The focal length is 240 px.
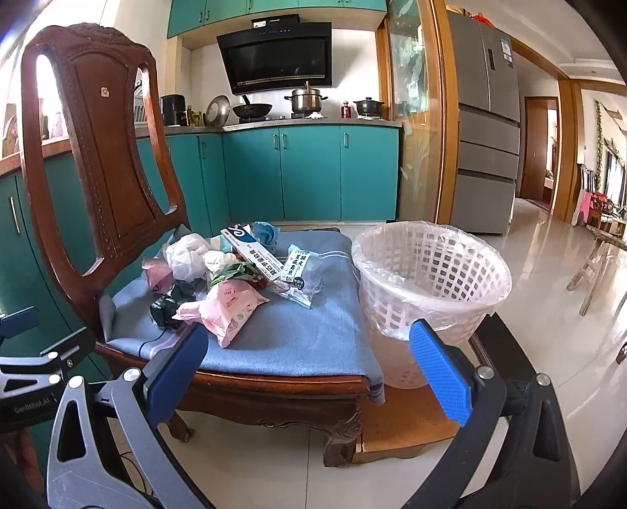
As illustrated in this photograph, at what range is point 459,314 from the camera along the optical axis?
0.244m

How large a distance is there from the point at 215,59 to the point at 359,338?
2488 mm

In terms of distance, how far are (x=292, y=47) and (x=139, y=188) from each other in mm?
1815

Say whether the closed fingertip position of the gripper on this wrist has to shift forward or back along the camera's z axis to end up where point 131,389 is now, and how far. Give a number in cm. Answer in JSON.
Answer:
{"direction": "back", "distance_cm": 7.8}

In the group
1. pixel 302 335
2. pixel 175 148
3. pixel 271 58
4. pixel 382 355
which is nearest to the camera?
pixel 302 335

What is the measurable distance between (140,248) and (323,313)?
1.224 ft

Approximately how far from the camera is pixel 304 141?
1.537 m

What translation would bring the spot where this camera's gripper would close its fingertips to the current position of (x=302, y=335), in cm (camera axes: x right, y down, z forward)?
(-1.1, 6.2, 15.2)

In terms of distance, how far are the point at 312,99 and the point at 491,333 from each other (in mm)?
1864

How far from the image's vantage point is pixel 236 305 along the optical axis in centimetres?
29.5

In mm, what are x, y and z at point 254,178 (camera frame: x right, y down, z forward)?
(-408, -548, 1662)

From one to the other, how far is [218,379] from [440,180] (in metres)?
1.190

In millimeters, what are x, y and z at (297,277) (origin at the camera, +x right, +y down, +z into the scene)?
(-18, 32, 333)

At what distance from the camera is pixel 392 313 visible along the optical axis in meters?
0.316

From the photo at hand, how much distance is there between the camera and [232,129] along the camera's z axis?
148.6 centimetres

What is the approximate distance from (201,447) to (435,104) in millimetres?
1645

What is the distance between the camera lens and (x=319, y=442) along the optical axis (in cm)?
48.2

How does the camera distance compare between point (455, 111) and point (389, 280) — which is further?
point (455, 111)

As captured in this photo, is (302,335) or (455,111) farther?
(455,111)

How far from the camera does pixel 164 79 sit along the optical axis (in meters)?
1.291

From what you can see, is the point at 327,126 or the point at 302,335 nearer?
the point at 302,335

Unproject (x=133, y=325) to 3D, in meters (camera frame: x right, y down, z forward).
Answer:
(-0.276, 0.111, 0.291)

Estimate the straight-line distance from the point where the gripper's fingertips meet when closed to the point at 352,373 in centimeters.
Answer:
13.9

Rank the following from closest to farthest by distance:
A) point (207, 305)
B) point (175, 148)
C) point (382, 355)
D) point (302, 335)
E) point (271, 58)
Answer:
point (207, 305) → point (302, 335) → point (382, 355) → point (175, 148) → point (271, 58)

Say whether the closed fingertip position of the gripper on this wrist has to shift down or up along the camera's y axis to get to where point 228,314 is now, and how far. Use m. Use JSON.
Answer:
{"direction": "down", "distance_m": 0.030}

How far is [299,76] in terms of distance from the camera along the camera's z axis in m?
1.644

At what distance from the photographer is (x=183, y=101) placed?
1.253 meters
